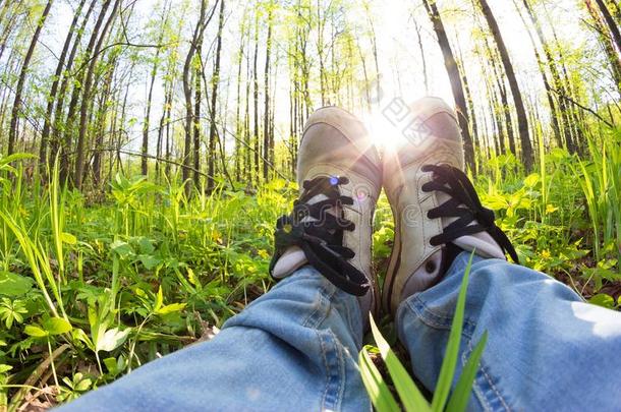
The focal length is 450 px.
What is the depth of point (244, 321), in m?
0.364
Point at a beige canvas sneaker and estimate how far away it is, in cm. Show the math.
Position in the image: (433, 206)
Opposite edges: (429, 287), (435, 98)
Size in pixels = √((435 - 429)² + (287 - 98)²) = 189 px
Physical size ≈ 25.0 cm
Depth = focal length × physical size / size in pixels = 450 × 25.0 / 189 = 59.5 cm
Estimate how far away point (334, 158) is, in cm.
73.8
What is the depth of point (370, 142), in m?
0.754
